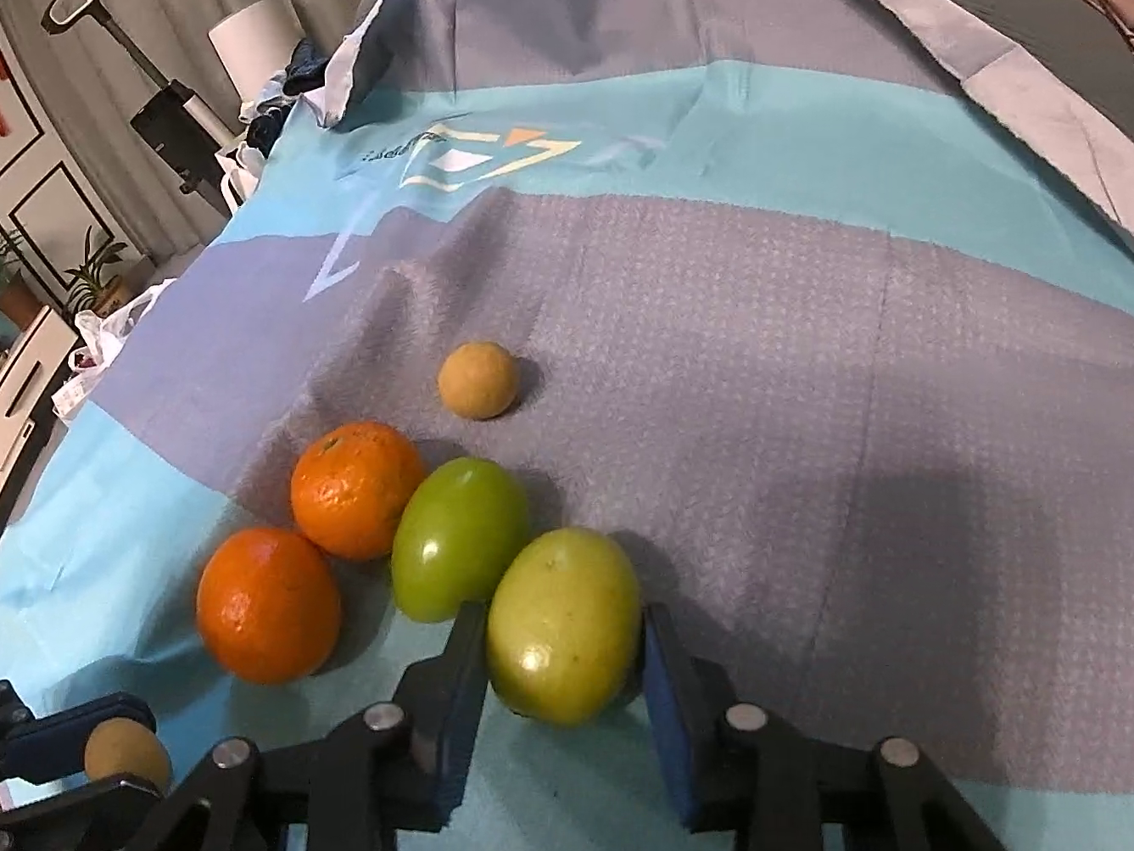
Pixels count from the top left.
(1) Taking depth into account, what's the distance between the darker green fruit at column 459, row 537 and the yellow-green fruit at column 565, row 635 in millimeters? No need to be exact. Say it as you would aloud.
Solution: thirty-six millimetres
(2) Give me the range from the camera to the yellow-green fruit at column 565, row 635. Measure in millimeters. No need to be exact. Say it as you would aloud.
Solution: one hundred millimetres
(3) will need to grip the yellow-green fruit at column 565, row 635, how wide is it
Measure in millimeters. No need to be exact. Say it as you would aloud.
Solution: thirty-three millimetres
